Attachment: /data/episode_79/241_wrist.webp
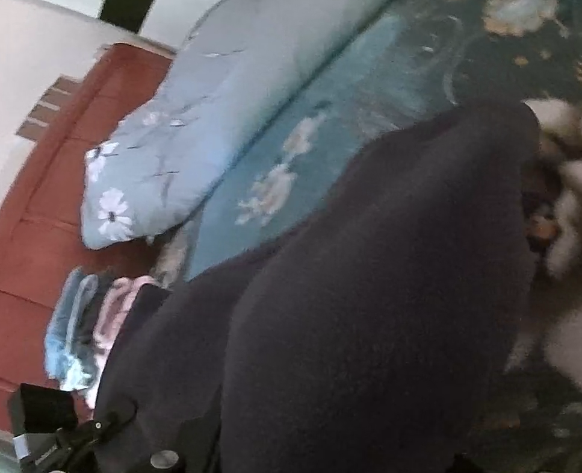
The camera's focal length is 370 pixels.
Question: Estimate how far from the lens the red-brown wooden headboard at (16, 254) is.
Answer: about 0.987 metres

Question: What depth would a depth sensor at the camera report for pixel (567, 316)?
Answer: about 0.118 metres

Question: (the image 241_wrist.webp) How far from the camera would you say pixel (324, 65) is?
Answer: about 0.523 metres

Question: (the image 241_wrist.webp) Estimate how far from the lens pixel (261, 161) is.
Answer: about 0.592 metres

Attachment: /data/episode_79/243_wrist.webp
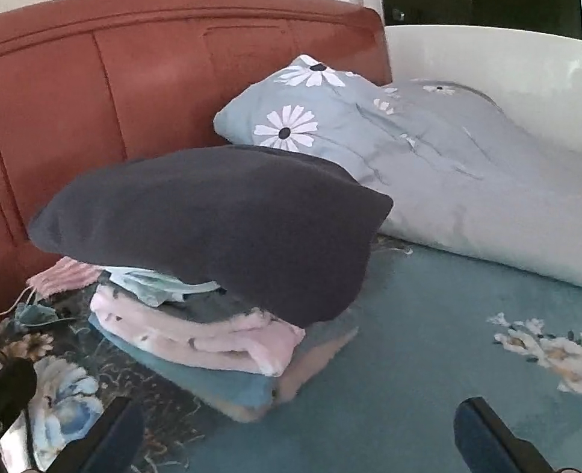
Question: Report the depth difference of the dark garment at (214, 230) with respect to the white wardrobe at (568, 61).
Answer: about -0.919 metres

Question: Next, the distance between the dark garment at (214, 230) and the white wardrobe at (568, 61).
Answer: about 1.814 metres

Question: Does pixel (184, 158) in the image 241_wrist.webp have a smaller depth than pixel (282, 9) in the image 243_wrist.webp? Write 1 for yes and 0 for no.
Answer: 1

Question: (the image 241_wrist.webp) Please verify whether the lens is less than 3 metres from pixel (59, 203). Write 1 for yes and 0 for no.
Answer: 1

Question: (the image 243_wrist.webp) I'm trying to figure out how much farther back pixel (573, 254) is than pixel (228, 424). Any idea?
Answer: about 0.140 metres

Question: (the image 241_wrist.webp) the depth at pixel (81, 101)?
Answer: about 1.349 metres

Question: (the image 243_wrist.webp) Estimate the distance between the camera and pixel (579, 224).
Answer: about 0.553 metres

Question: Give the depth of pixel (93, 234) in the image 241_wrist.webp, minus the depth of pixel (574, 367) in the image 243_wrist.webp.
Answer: 0.678 metres

